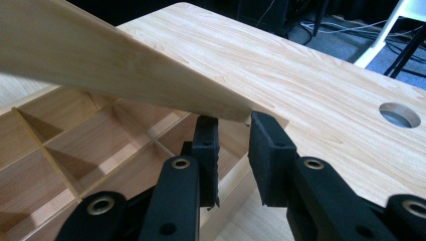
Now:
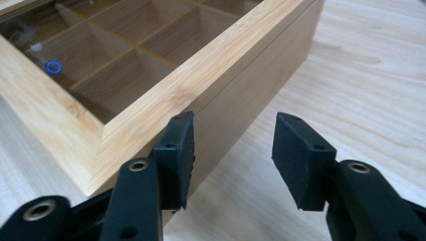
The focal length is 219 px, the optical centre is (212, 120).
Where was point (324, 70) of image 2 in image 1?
hidden
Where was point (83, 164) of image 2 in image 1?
out of view
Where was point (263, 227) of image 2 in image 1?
out of view
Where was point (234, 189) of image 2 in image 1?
out of view
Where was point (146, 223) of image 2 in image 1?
on the gripper
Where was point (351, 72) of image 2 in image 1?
hidden
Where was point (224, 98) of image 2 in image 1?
out of view
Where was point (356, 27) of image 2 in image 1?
[319, 138]
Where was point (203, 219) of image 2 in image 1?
out of view
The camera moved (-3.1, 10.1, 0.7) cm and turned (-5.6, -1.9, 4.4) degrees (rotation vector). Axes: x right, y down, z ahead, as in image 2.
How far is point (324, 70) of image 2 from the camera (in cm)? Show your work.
Match in image 1: hidden, so can't triangulate
Depth ≈ 23.1 cm
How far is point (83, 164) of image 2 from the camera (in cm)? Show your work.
Match in image 1: out of view, so can't triangulate
Depth ≈ 8.2 cm
